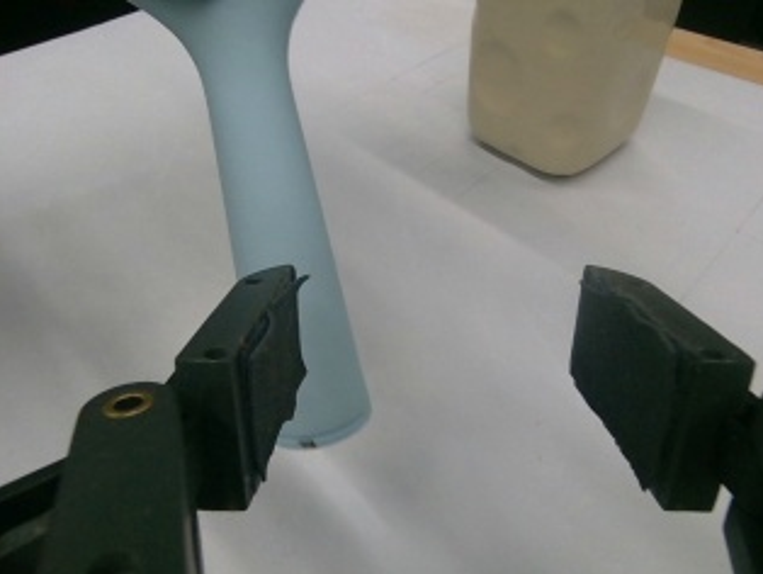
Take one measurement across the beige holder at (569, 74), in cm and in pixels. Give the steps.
Actual size: about 9.3 cm
Edges: (470, 88), (650, 88)
Apparent size = 650 - 470 = 180 px
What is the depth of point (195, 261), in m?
0.261
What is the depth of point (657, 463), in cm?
7.8
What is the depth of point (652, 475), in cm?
7.9
